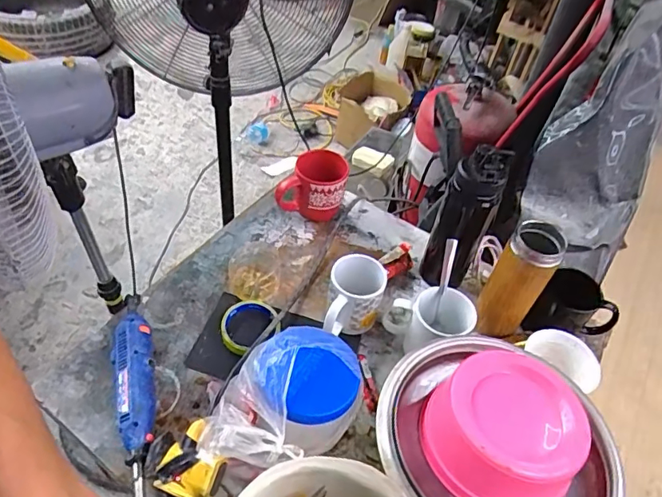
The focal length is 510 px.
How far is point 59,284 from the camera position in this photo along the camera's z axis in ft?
5.551

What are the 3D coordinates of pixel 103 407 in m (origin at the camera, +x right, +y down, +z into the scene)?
(-0.302, 0.211, 0.656)

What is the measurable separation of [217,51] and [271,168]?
1.171 meters

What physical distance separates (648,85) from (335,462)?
0.877 m

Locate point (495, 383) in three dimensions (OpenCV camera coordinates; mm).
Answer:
(173, 143, 548)

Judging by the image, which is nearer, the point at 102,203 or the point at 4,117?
the point at 4,117

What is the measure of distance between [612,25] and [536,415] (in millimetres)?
1151

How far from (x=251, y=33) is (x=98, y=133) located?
2.071ft

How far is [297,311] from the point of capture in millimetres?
787

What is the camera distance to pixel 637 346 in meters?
1.703

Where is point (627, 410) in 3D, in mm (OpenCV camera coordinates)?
(858, 470, 1533)

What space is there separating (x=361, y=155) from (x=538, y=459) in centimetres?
146.1

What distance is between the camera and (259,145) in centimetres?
237.0

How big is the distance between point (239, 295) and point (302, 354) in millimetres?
244

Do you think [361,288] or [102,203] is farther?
[102,203]

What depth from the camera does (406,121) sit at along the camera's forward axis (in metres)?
2.086

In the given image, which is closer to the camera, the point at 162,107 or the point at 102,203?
the point at 102,203

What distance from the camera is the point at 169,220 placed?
1.939 m

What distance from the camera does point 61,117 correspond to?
2.360 ft

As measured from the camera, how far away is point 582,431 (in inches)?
20.27

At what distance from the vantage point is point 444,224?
0.794 m

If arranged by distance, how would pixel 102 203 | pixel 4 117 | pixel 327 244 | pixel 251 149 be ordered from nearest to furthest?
pixel 4 117, pixel 327 244, pixel 102 203, pixel 251 149

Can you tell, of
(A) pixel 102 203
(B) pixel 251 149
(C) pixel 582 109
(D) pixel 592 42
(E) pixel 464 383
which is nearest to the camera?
(E) pixel 464 383
